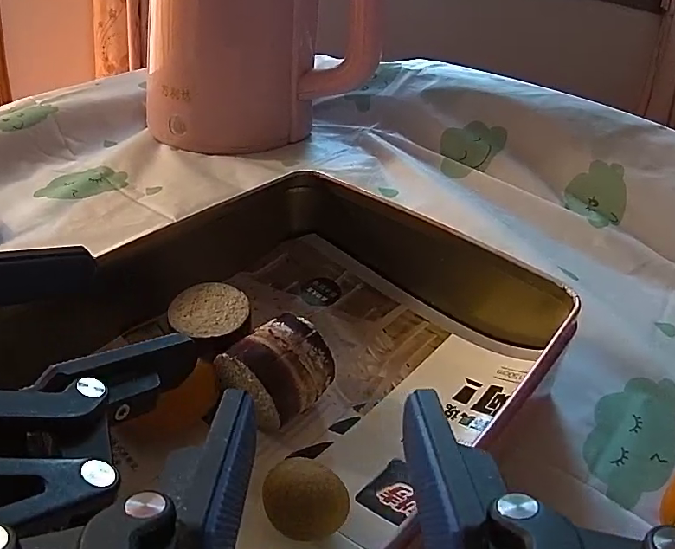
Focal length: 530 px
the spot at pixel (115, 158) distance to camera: 0.367 m
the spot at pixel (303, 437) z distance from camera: 0.184 m
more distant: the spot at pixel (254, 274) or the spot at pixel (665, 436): The spot at pixel (254, 274)
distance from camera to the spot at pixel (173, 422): 0.178 m
